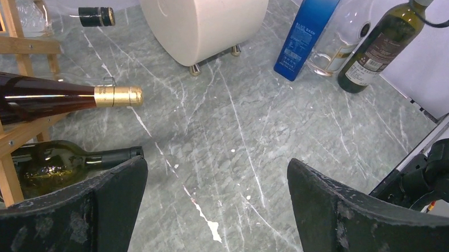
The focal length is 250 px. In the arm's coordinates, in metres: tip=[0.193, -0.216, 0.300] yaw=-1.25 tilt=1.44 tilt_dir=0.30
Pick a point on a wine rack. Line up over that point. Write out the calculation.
Wine rack: at (4, 141)
Spot straight below the gripper: (189, 236)
Gap right in the image ≈ -0.212 m
Gap up in the image ≈ 0.060 m
Image right, in the arm's axes = (cos(yaw), sin(yaw)) = (cos(-1.25), sin(-1.25)) = (0.315, -0.949)
Image up, in the arm's axes = (-sin(yaw), cos(yaw)) = (0.949, 0.315)
Move = gap right × image right + gap up × image up = -0.212 × (0.315, -0.949) + 0.060 × (0.949, 0.315) = (-0.010, 0.220) m
New position = tip + move = (0.193, -0.216) + (-0.010, 0.220) = (0.183, 0.004) m
Length of the move = √((-0.010)² + 0.220²) = 0.220 m
Lined up before moving (within 0.02 m)? 0.220 ≥ 0.02, so no
